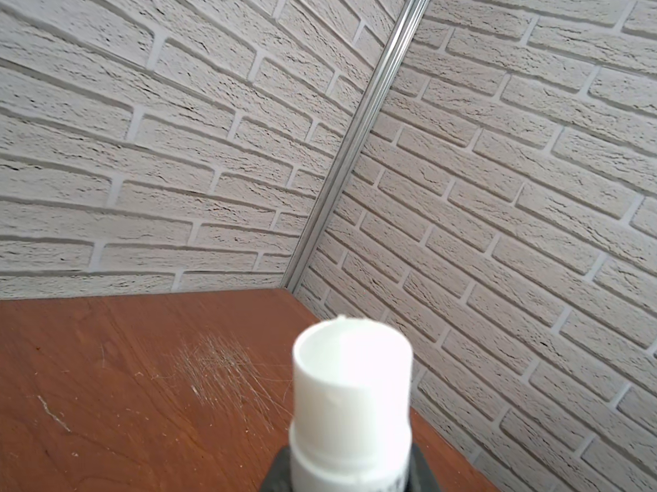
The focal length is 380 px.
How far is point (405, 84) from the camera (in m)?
0.767
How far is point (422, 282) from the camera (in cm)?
72.9
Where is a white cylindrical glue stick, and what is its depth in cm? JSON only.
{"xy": [350, 431], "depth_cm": 6.6}
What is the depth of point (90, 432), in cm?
36.2
